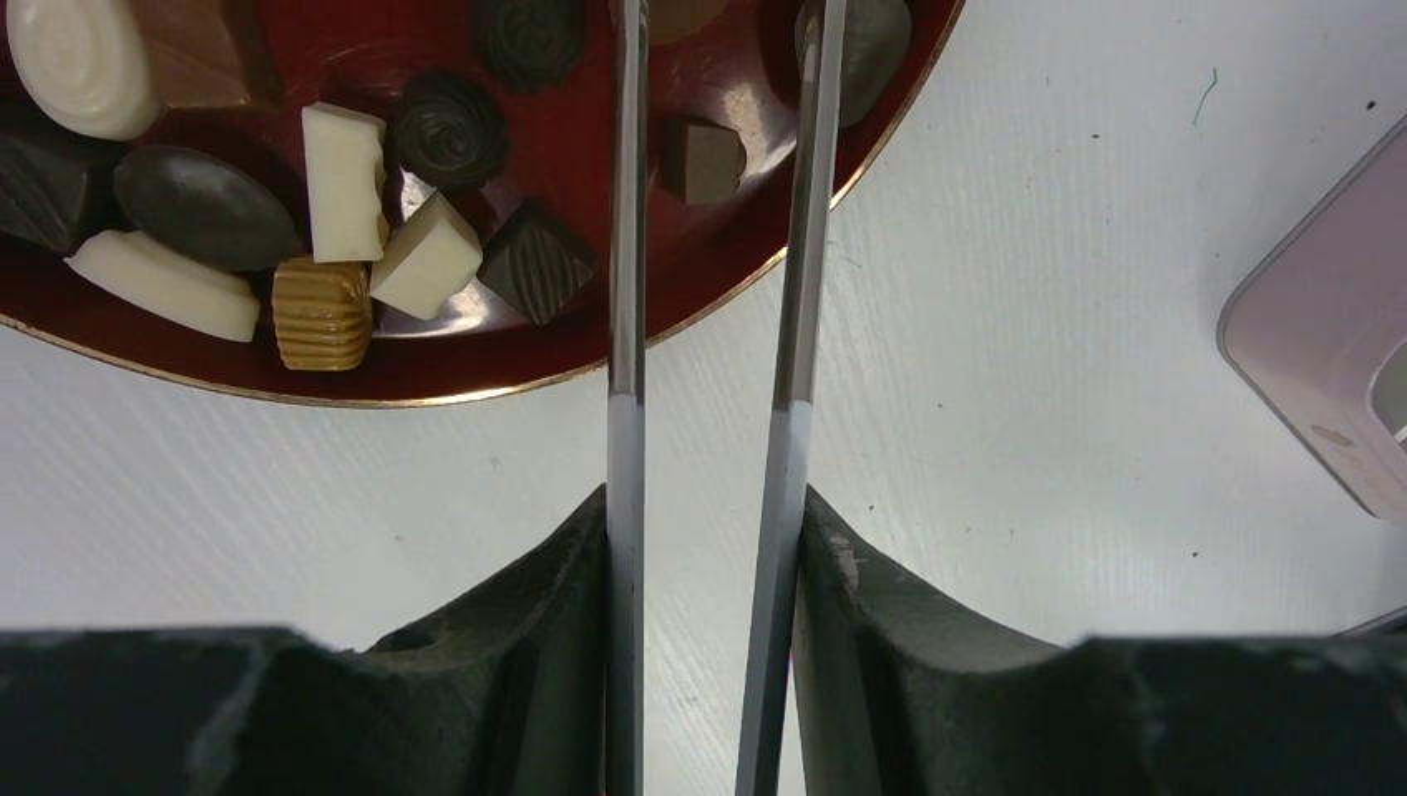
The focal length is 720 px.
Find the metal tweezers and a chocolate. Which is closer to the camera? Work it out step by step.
Metal tweezers: at (788, 440), depth ≈ 11.0 cm
Chocolate: at (193, 199), depth ≈ 16.5 cm
Comparison: 11.0 < 16.5
Closer: metal tweezers
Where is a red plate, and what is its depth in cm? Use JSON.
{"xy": [349, 45], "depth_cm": 17.4}
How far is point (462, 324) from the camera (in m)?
0.207
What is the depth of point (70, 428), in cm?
20.3
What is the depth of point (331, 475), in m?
0.225
